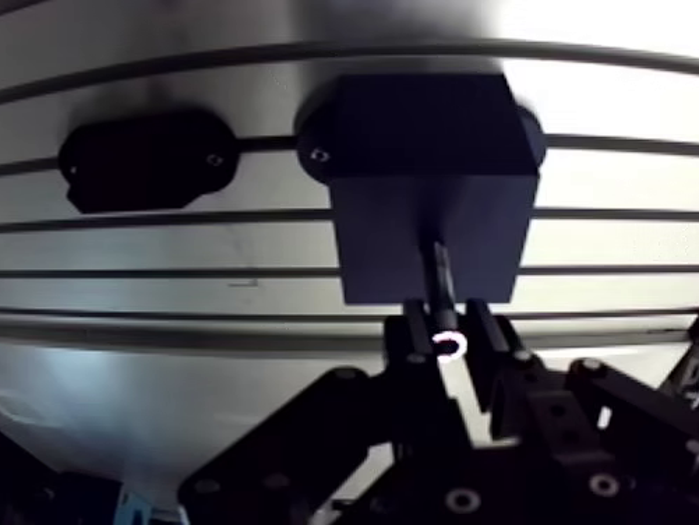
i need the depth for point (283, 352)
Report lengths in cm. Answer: Approx. 39.1 cm.
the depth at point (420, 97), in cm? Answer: Approx. 21.2 cm.
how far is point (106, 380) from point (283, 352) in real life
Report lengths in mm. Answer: Approx. 190 mm.
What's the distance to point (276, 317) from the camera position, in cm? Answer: Approx. 37.6 cm.
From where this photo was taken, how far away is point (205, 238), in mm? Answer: Approx. 314 mm.
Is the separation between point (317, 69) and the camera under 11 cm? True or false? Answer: False.
